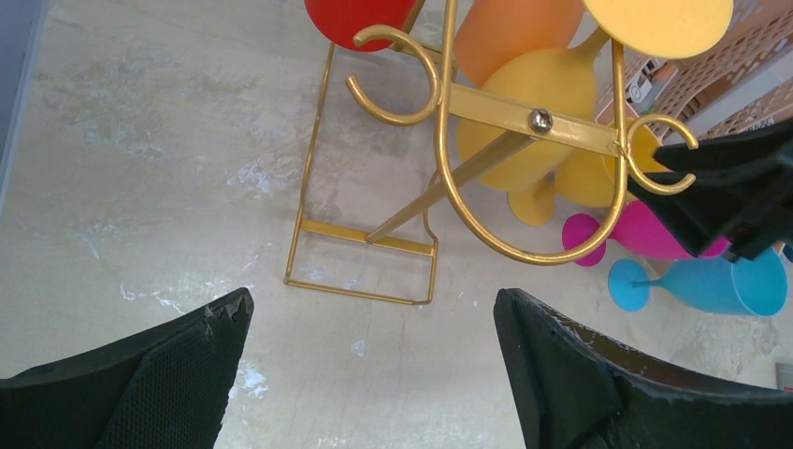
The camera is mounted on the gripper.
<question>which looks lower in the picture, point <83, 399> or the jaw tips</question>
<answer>point <83, 399></answer>
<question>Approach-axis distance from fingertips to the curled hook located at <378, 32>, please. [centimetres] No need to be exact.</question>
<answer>5 centimetres</answer>
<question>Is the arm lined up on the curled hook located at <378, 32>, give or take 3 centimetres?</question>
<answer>no</answer>
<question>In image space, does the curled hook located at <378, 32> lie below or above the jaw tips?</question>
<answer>above</answer>
